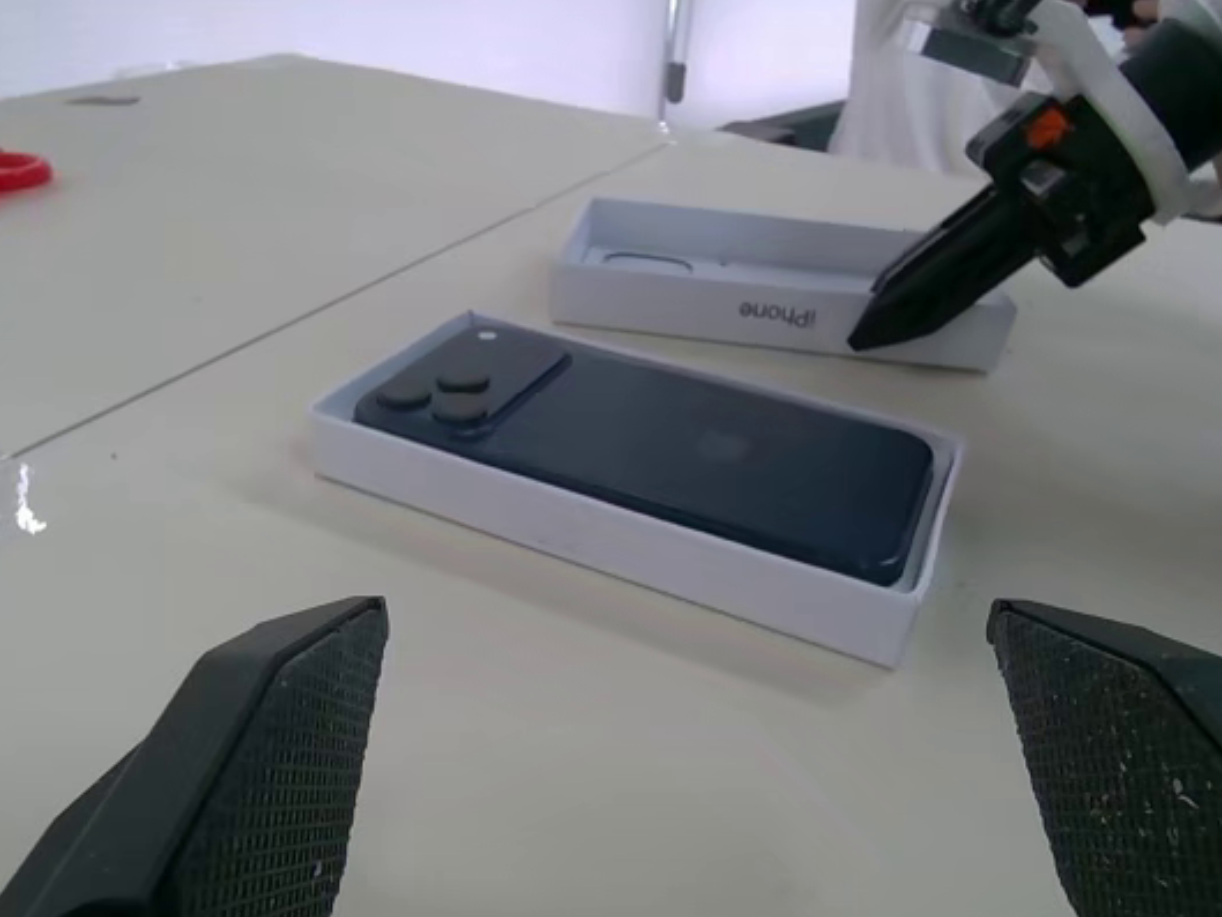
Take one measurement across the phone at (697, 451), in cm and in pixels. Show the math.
Real size ≈ 15.5 cm
Endpoints: (408, 367), (920, 516)
Size in the image = √((920 − 408)² + (516 − 367)²) = 533 px
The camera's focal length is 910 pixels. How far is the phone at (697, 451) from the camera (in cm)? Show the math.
Distance = focal length × real size ÷ size in the image = 910 × 15.5 ÷ 533 = 26.5 cm
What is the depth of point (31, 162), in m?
0.477
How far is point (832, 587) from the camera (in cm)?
21.4
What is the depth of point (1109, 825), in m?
0.079
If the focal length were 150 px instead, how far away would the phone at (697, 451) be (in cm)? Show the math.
Distance = focal length × real size ÷ size in the image = 150 × 15.5 ÷ 533 = 4.4 cm
